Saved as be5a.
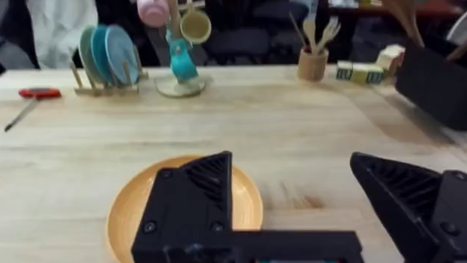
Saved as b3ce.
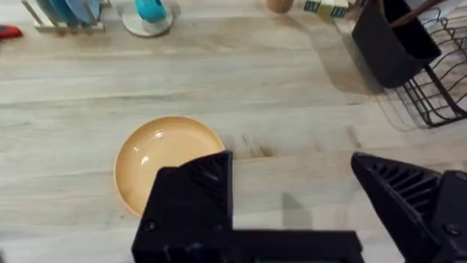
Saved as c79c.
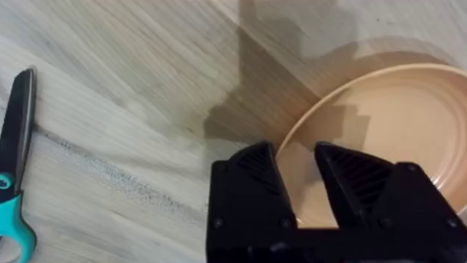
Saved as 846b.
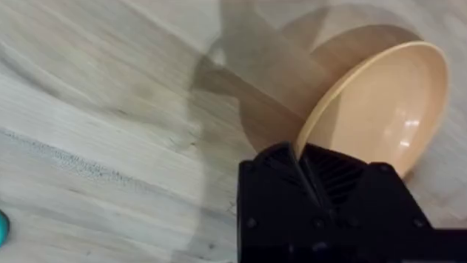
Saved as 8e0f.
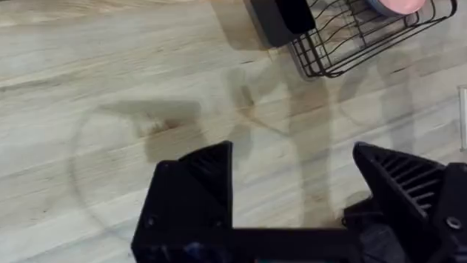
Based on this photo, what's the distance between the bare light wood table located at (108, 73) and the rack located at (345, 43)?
20.6 in
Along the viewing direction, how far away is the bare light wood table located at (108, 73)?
19.0 in
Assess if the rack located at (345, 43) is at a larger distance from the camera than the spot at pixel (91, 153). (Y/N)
Y
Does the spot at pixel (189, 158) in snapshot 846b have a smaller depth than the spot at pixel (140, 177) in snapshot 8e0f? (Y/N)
Y
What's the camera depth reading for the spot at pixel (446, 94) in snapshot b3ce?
18.0 in
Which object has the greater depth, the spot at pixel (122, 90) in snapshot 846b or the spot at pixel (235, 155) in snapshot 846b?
The spot at pixel (235, 155) in snapshot 846b
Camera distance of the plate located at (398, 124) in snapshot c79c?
8.2 in
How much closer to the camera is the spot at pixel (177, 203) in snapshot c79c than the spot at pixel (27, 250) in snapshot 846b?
2.7 in
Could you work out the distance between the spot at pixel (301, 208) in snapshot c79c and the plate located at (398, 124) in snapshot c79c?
3.9 in
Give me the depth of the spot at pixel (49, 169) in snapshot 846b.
9.6 in
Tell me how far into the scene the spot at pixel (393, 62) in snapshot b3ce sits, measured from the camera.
18.0 in
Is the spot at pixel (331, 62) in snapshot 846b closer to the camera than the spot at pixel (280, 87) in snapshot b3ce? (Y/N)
Y
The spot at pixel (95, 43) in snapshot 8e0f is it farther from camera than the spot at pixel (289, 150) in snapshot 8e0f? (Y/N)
N
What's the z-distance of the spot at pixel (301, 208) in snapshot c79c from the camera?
8.8 in
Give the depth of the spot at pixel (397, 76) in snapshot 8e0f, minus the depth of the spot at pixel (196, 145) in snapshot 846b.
17.2 in
